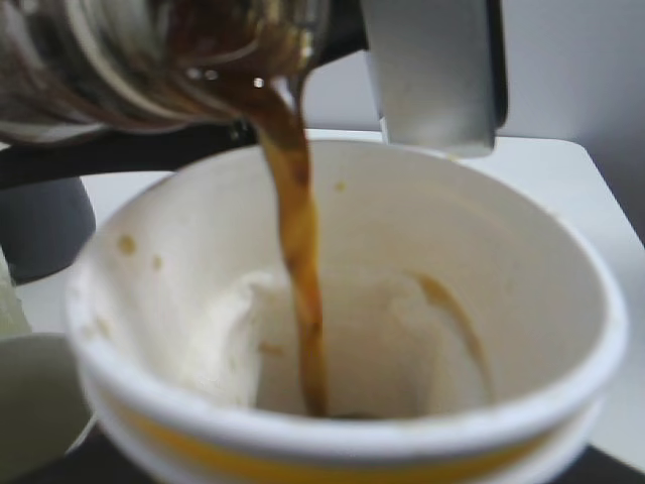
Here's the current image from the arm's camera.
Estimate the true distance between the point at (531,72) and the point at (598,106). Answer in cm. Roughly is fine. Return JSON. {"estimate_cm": 10}
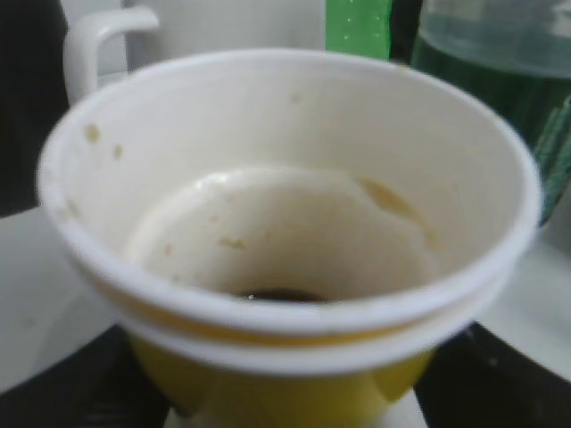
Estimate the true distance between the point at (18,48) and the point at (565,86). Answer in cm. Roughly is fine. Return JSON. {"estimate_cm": 18}
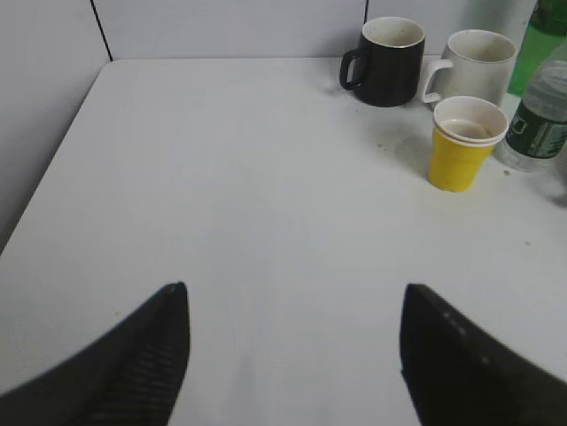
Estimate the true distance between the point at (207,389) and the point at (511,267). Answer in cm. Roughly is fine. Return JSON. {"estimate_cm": 29}
